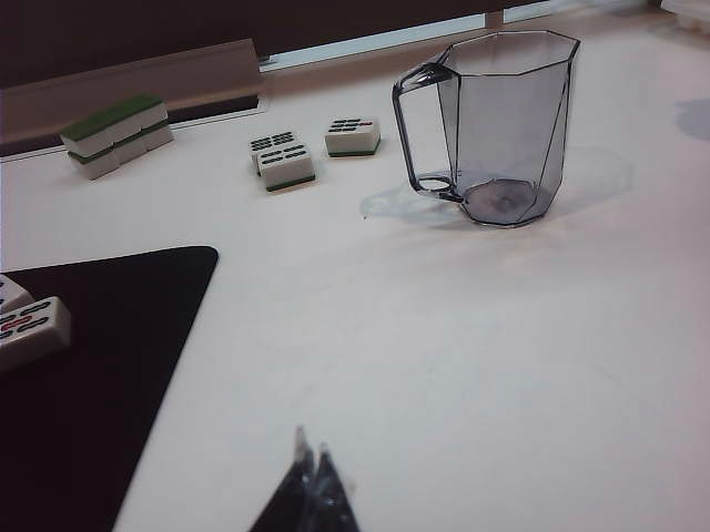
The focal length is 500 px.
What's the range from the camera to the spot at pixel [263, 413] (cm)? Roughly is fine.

Depth: 25 centimeters.

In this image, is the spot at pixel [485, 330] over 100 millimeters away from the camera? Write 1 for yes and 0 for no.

1

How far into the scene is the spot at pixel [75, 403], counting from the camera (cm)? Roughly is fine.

Looks like 27 centimeters.

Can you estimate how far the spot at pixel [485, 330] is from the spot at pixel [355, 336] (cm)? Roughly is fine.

7 centimeters or so.

